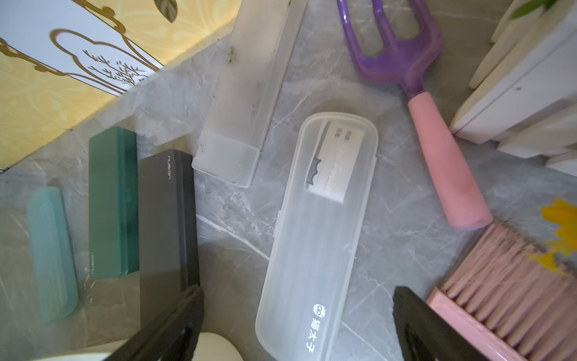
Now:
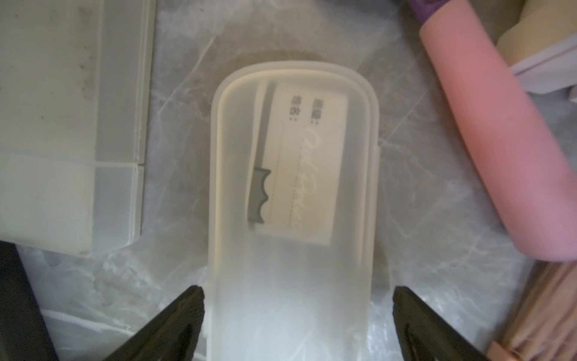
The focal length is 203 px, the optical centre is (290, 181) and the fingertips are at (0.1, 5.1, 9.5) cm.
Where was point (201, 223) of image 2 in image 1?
[281, 184]
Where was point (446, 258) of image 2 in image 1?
[411, 229]
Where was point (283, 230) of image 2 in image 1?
[321, 189]
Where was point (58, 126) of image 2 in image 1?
[238, 128]
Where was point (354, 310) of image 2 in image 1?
[349, 237]
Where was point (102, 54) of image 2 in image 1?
[261, 101]
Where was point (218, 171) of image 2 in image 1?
[296, 158]
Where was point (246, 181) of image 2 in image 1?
[308, 164]
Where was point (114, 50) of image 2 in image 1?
[264, 99]
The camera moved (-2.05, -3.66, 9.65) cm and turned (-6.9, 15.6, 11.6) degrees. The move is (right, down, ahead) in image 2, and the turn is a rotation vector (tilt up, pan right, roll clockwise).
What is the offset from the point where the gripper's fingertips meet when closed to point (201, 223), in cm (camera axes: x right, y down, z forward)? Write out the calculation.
Same point in image 1: (281, 184)
Lens distortion: small
Without the rotation = (281, 184) rotated by (6.9, -15.6, -11.6) degrees = (222, 167)
Disparity in y = 167 - 223 = -56 px
Pixels from centre = 167 - 181 = -14 px
Depth = (focal length * move down - pixels from centre * move ahead) / disparity = (203 * (-3.66) - (-14) * 9.65) / (-56) = (-742.98 - (-135.1)) / (-56) = -607.88 / (-56) = 10.9 cm
Right of the camera ~ -4.8 cm
Down from the camera ~ 2.1 cm
From the fingertips = (right, down, depth) - fingertips = (-4.8, 2.1, 10.9) - (0.1, 5.1, 9.5) = (-4.9, -3.0, 1.4) cm
Between the fingers? no
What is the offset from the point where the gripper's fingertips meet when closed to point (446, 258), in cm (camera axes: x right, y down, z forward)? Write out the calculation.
Same point in image 1: (411, 229)
Lens distortion: small
Without the rotation = (411, 229) rotated by (6.9, -15.6, -11.6) degrees = (348, 183)
Disparity in x = 348 - 446 = -98 px
Pixels from centre = 348 - 290 = 58 px
Depth = (focal length * move right - pixels from centre * move ahead) / disparity = (203 * (-2.05) - 58 * 9.65) / (-98) = (-416.15 - 559.7) / (-98) = -975.85 / (-98) = 10.0 cm
Right of the camera ~ 7.6 cm
Down from the camera ~ 3.6 cm
From the fingertips = (right, down, depth) - fingertips = (7.6, 3.6, 10.0) - (0.1, 5.1, 9.5) = (7.5, -1.5, 0.5) cm
Between the fingers? no
